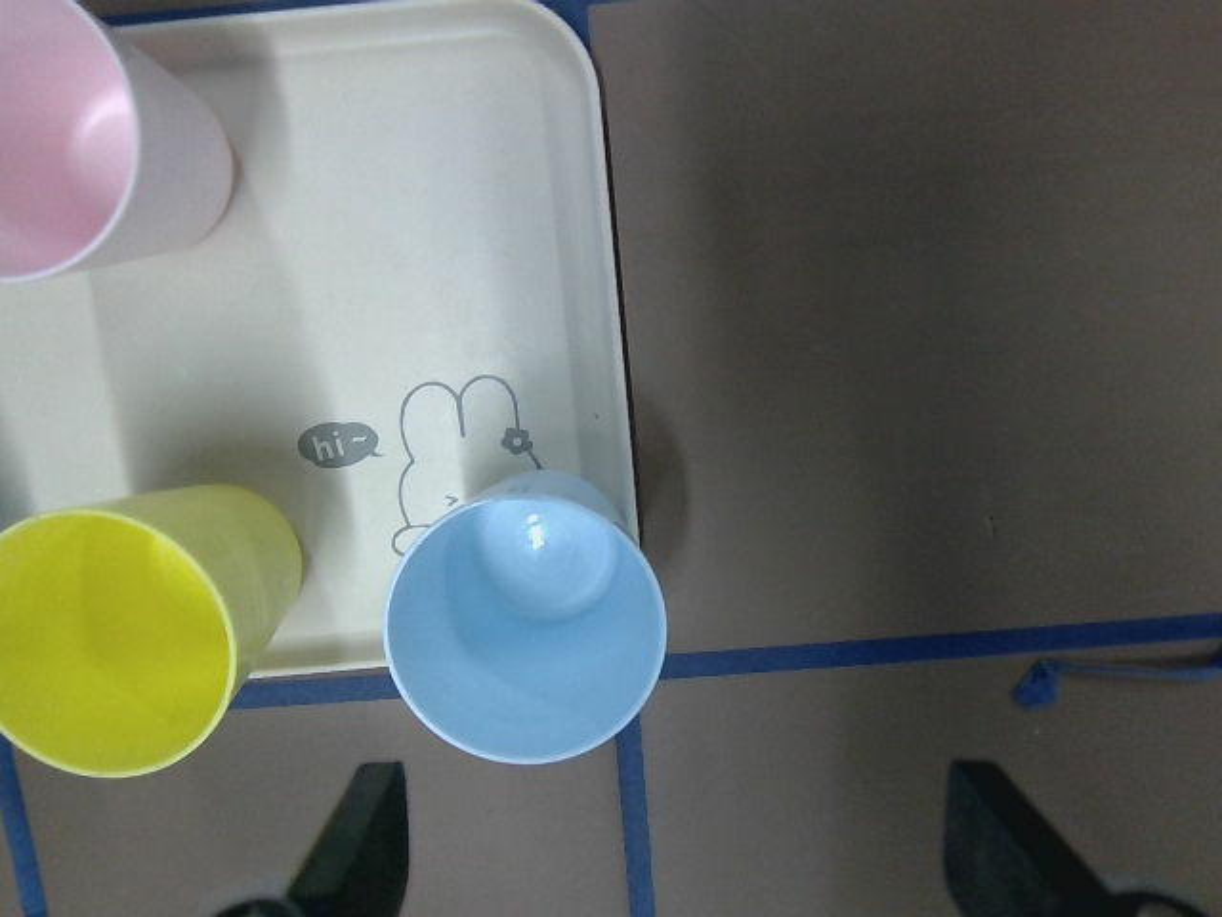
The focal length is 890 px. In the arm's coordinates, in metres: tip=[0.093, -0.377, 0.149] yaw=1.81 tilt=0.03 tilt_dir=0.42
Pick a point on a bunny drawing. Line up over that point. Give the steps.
Bunny drawing: pixel (464, 434)
Spot straight below the gripper: (660, 624)
Offset right in the picture ≈ -0.066 m
Offset up in the picture ≈ 0.045 m
Picture right, in the arm's axes = (cos(yaw), sin(yaw)) = (cos(1.81), sin(1.81)) = (-0.237, 0.972)
Picture up, in the arm's axes = (-sin(yaw), cos(yaw)) = (-0.972, -0.237)
Move = offset right · picture right + offset up · picture up = -0.066 · (-0.237, 0.972) + 0.045 · (-0.972, -0.237) = (-0.028, -0.075) m
Target = tip + move = (0.093, -0.377) + (-0.028, -0.075) = (0.065, -0.452) m
Distance to move = √((-0.028)² + (-0.075)²) = 0.080 m
Lined up to begin with (within 0.02 m)? 0.080 ≥ 0.02, so no
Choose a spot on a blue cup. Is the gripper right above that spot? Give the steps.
Blue cup: pixel (524, 606)
Spot straight below the gripper: (660, 624)
Offset right in the picture ≈ -0.047 m
Offset up in the picture ≈ -0.018 m (measured parallel to the ground, though from here the point appears above the landing spot)
Picture right, in the arm's axes = (cos(yaw), sin(yaw)) = (cos(1.81), sin(1.81)) = (-0.237, 0.972)
Picture up, in the arm's axes = (-sin(yaw), cos(yaw)) = (-0.972, -0.237)
Move = offset right · picture right + offset up · picture up = -0.047 · (-0.237, 0.972) + (-0.018) · (-0.972, -0.237) = (0.029, -0.041) m
Target = tip + move = (0.093, -0.377) + (0.029, -0.041) = (0.122, -0.418) m
Distance to move = √(0.029² + (-0.041)²) = 0.050 m
Lined up (within 0.02 m)? 0.050 ≥ 0.02, so no
